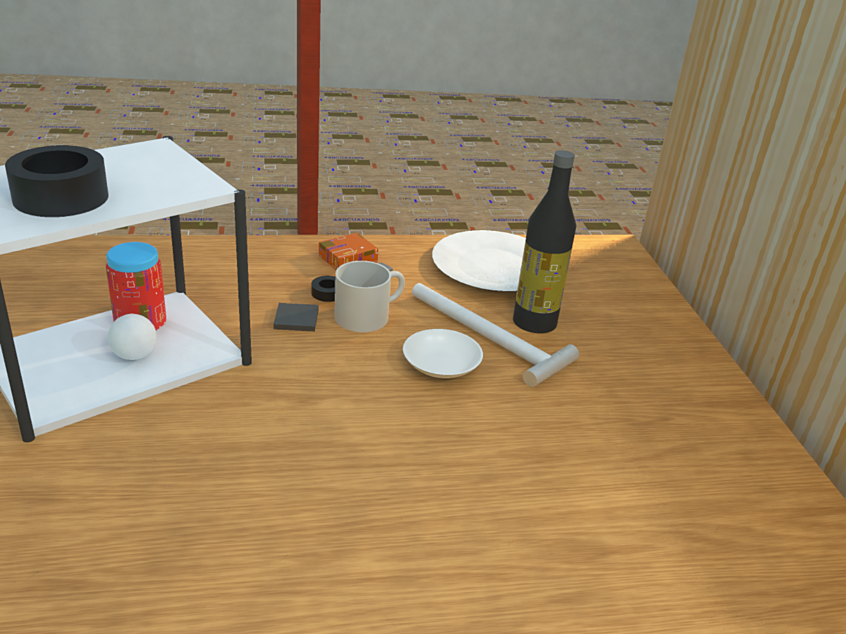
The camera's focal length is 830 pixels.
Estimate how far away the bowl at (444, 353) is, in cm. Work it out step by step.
Actual size ≈ 12.1 cm
Endpoints: (404, 353), (482, 353)
Apparent size = 482 - 404 = 78 px
Depth = focal length * actual size / apparent size = 830 * 12.1 / 78 = 128.8 cm
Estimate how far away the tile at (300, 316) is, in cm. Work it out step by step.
Actual size ≈ 6.7 cm
Endpoints: (275, 315), (317, 318)
Apparent size = sqrt((317 - 275)^2 + (318 - 315)^2) = 42 px
Depth = focal length * actual size / apparent size = 830 * 6.7 / 42 = 132.4 cm
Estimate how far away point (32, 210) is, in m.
1.00
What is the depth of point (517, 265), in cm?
157.9
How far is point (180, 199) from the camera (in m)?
1.07
